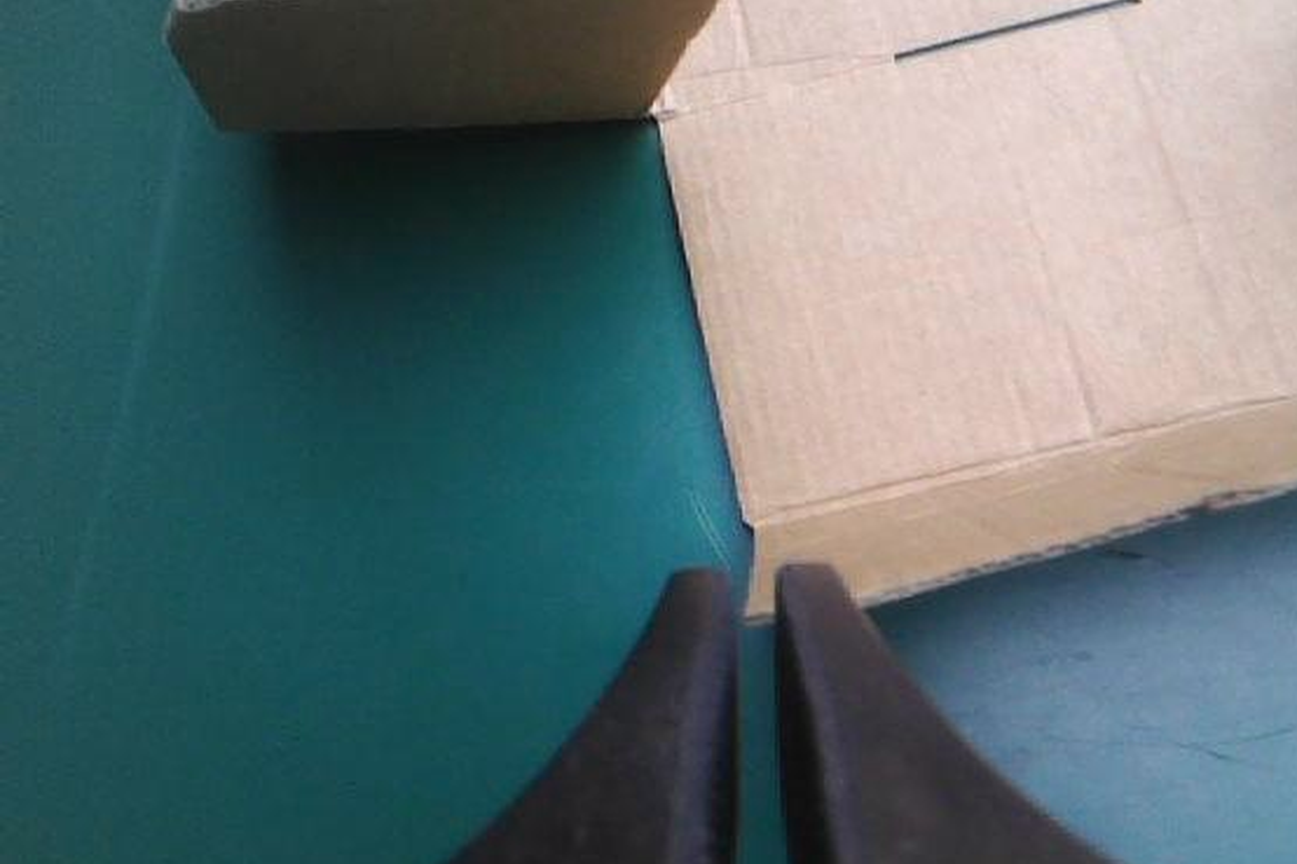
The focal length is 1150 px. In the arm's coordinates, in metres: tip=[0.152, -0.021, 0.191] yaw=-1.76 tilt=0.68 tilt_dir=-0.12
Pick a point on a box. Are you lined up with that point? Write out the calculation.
Box: pixel (1085, 183)
Going straight down, the gripper lands at: (788, 689)
Gap right in the picture: about 0.073 m
Gap up in the picture: about 0.112 m
Picture right, in the arm's axes = (cos(yaw), sin(yaw)) = (cos(-1.76), sin(-1.76)) = (-0.188, -0.982)
Picture up, in the arm's axes = (-sin(yaw), cos(yaw)) = (0.982, -0.188)
Move = gap right * picture right + gap up * picture up = 0.073 * (-0.188, -0.982) + 0.112 * (0.982, -0.188) = (0.096, -0.093) m
New position = tip + move = (0.152, -0.021) + (0.096, -0.093) = (0.248, -0.114) m
Distance to move = sqrt(0.096^2 + (-0.093)^2) = 0.134 m
Lined up (within 0.02 m)? 0.134 >= 0.02, so no
